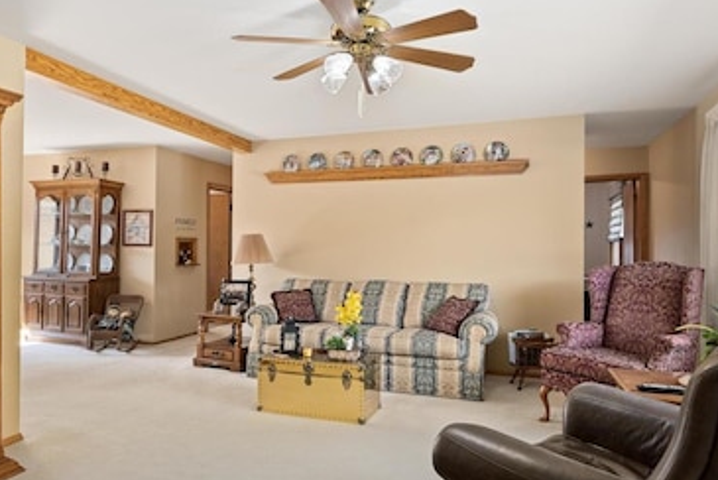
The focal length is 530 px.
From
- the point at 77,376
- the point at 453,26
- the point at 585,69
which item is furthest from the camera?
the point at 77,376

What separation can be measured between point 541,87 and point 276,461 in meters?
3.26

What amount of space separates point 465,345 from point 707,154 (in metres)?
2.24

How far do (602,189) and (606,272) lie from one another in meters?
4.02

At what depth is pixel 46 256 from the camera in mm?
6506

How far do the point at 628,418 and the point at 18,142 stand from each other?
3.52 meters

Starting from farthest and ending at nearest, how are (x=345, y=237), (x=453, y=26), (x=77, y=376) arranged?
(x=345, y=237), (x=77, y=376), (x=453, y=26)

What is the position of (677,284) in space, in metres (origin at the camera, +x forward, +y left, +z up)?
(4.00, -2.31, -0.33)

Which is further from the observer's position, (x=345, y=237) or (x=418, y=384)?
(x=345, y=237)

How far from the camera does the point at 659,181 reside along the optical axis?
19.3 ft

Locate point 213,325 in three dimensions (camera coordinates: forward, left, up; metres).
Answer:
(5.43, 1.55, -0.91)

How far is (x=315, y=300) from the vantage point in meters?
5.27

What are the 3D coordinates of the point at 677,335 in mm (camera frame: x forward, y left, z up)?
(3539, -2048, -626)

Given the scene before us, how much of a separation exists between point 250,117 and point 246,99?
58cm

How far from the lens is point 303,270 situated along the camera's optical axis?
19.2 ft

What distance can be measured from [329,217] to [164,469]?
3434 millimetres

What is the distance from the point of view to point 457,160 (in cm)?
531

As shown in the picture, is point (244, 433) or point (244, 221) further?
point (244, 221)

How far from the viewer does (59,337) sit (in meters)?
6.22

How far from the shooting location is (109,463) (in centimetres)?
277

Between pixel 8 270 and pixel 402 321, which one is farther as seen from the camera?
pixel 402 321

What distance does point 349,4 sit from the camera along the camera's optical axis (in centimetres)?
224

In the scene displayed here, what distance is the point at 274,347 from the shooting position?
4720 millimetres
